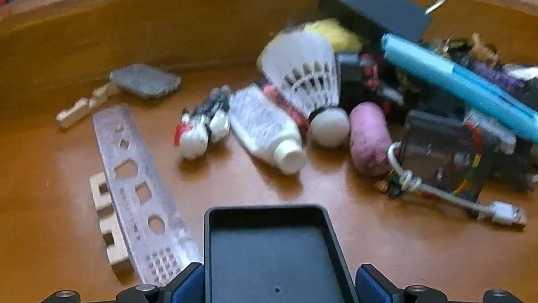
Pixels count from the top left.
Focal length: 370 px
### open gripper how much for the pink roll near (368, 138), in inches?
1.1 inches

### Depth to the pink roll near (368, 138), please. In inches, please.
9.1 inches

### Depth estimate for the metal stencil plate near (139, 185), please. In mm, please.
229 millimeters

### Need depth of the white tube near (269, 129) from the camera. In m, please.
0.255 meters

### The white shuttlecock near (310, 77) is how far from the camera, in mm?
268 millimeters

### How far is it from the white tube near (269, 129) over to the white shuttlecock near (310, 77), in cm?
5.3 centimeters

